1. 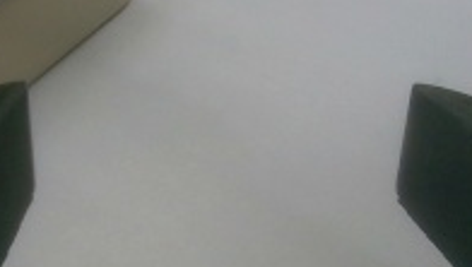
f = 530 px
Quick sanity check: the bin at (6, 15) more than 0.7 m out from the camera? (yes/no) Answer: No
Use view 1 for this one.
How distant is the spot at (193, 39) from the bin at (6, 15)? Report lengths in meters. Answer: Roughly 0.129 m
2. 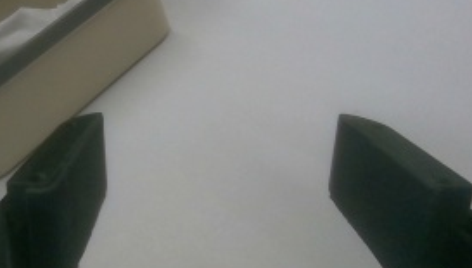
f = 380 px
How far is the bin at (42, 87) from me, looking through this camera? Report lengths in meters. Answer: Roughly 0.300 m
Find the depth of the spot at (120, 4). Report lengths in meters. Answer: Roughly 0.325 m
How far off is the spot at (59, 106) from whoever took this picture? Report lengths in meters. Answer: Roughly 0.321 m
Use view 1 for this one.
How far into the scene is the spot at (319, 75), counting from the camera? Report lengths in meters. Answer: Roughly 0.317 m
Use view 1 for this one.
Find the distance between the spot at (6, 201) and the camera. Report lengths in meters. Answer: Roughly 0.079 m
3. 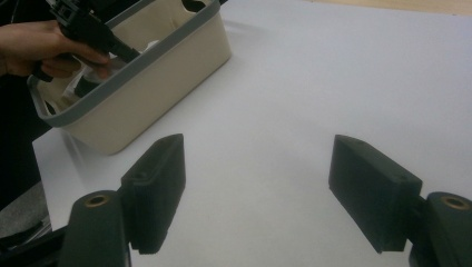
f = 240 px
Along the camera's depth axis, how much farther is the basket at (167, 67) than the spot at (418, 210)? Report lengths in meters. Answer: Roughly 0.242 m
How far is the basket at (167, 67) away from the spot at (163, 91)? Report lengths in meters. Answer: Roughly 0.033 m
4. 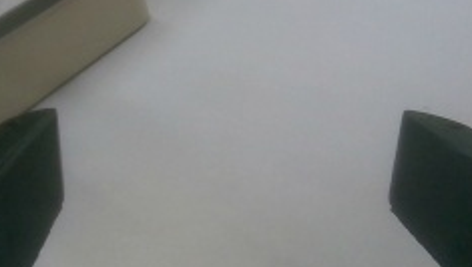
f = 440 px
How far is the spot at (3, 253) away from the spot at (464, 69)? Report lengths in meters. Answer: Roughly 0.317 m
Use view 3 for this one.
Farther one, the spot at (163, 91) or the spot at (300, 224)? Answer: The spot at (163, 91)
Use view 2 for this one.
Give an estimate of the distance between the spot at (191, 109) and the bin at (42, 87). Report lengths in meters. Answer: Roughly 0.129 m
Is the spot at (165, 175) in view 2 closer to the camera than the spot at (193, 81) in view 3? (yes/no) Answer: Yes
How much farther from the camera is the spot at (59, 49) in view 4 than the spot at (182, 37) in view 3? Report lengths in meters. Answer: 0.071 m
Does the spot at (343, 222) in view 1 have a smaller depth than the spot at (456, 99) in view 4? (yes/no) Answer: Yes
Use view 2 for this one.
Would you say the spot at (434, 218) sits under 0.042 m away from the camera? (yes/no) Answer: No
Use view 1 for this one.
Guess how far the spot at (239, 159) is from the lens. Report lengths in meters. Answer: Roughly 0.287 m
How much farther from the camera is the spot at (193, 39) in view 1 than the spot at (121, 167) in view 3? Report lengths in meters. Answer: 0.062 m
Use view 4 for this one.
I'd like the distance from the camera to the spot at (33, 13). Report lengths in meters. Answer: Roughly 0.340 m
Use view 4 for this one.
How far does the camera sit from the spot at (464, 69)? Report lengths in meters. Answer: Roughly 0.311 m
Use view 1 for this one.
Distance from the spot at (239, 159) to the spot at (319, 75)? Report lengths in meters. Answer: Roughly 0.074 m
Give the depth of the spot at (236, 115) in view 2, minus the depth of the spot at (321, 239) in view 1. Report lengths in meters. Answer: 0.050 m
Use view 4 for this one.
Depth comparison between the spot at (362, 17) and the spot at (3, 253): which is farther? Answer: The spot at (362, 17)
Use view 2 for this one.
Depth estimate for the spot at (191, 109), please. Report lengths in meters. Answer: Roughly 0.314 m
